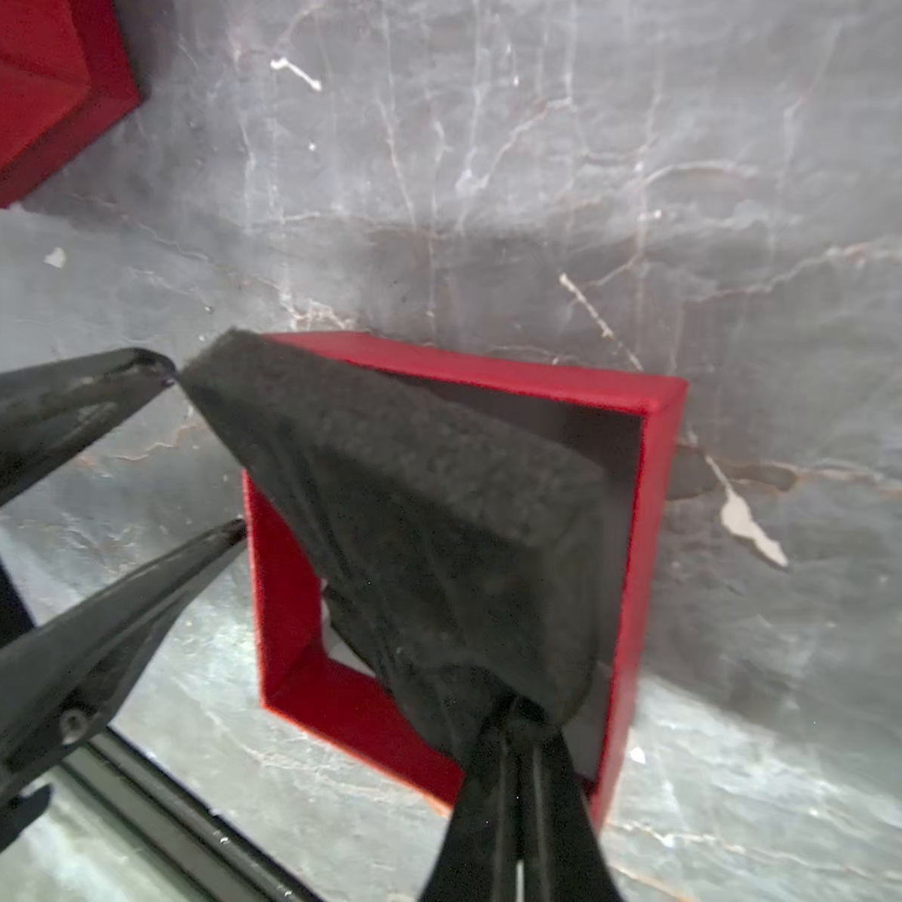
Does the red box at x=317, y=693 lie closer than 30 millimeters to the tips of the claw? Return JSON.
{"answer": false}
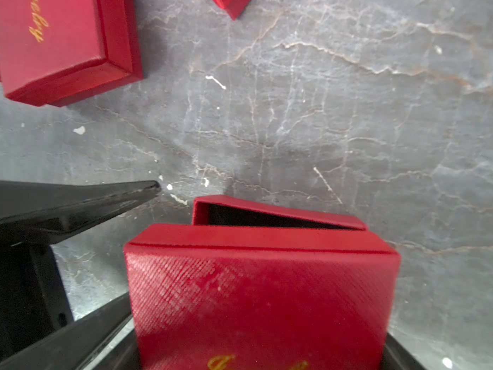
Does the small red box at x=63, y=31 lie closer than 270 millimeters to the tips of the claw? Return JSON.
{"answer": true}
